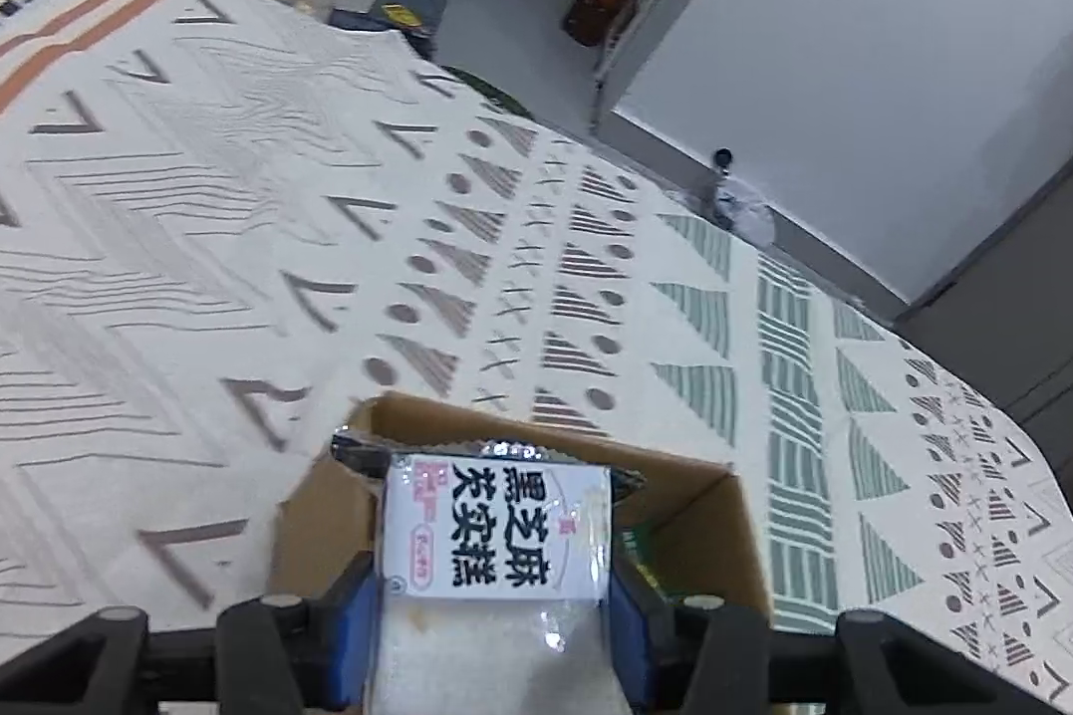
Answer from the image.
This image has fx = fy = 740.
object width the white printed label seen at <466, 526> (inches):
1.1
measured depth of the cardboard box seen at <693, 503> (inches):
11.6
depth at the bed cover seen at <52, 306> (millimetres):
303
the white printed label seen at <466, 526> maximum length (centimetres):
4.3
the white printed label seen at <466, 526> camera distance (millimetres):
137
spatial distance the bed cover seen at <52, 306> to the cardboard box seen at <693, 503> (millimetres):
302
